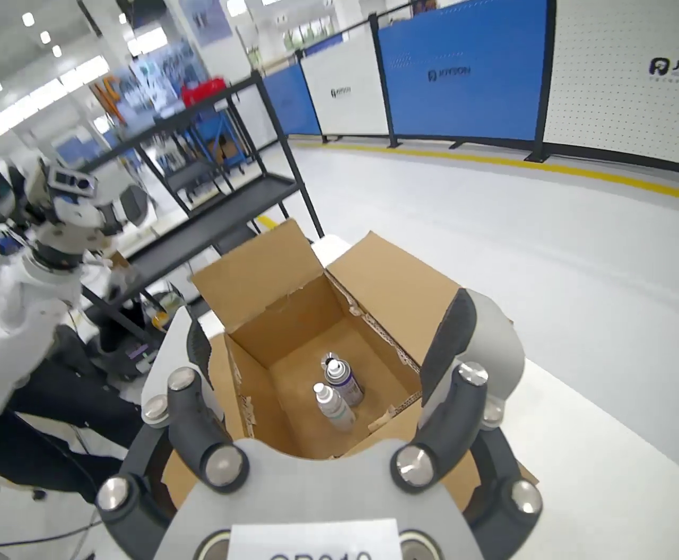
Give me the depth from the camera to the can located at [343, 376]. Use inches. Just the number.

16.4

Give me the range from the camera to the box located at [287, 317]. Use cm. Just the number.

54.5

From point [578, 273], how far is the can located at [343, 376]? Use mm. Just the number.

1359

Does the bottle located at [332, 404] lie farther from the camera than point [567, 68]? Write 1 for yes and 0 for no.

0

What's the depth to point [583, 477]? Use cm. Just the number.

29.6

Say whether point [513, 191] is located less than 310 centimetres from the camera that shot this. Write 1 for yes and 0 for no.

1

